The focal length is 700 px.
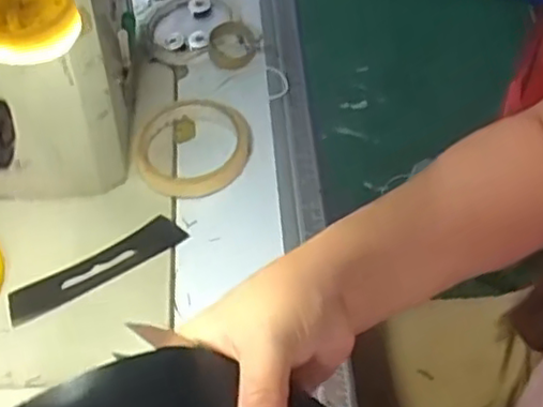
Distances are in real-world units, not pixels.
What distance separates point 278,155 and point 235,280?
0.377 ft

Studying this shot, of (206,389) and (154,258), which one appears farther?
(154,258)

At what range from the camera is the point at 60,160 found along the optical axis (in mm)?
495

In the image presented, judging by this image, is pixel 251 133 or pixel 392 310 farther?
pixel 251 133

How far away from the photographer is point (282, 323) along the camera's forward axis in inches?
11.73

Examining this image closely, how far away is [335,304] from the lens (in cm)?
32.5

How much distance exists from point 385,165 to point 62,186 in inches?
45.34

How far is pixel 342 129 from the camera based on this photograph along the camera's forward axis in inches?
61.15

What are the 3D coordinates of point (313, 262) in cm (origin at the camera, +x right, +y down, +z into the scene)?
(2.0, 2.8, 33.0)

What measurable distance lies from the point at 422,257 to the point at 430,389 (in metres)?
0.223

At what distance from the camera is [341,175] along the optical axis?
1558 millimetres

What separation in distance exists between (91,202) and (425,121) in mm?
1177

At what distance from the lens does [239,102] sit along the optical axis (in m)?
0.582

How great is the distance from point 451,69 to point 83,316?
1249mm

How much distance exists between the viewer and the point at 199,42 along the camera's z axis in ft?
2.032

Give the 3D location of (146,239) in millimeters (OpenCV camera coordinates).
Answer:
(-91, 26, 507)

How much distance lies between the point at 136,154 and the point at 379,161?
3.620ft

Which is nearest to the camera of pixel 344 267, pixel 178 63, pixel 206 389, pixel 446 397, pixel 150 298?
pixel 206 389

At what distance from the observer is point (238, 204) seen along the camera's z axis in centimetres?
53.1

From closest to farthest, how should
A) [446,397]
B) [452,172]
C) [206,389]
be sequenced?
[206,389] → [452,172] → [446,397]

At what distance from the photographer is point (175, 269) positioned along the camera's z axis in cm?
49.7

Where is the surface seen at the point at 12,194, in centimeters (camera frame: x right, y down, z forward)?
(-19.3, -0.7, 51.9)

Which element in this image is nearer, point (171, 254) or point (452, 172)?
point (452, 172)
